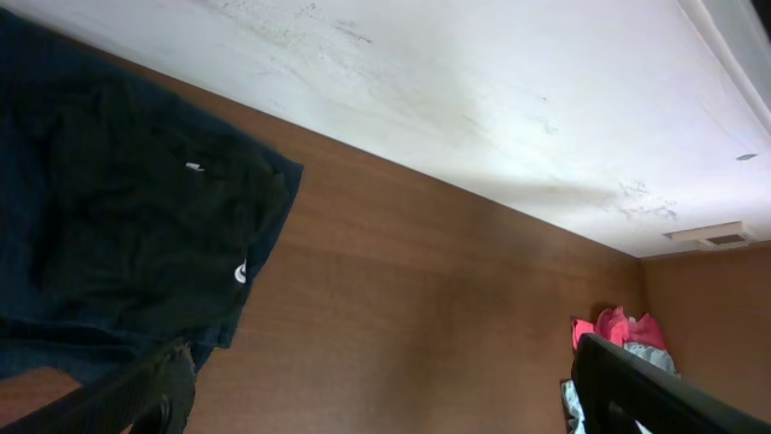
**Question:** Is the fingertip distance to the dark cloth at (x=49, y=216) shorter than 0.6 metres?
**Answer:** Yes

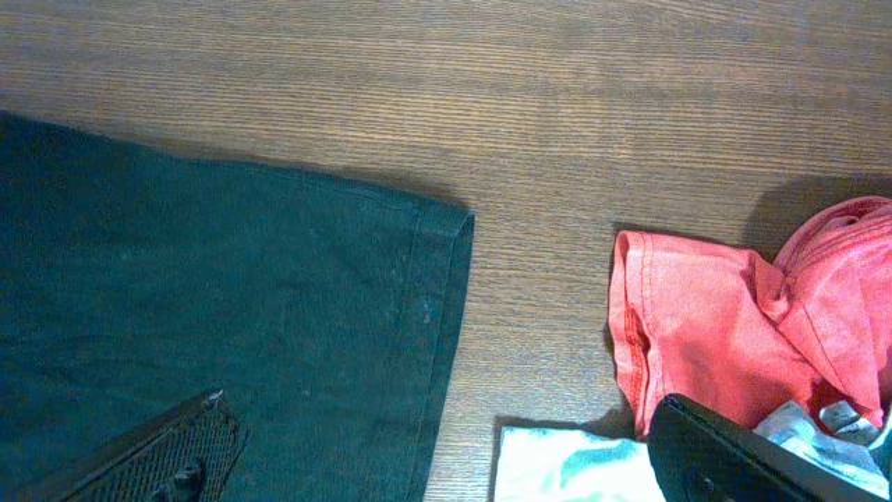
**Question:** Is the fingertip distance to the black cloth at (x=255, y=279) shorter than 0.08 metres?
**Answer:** No

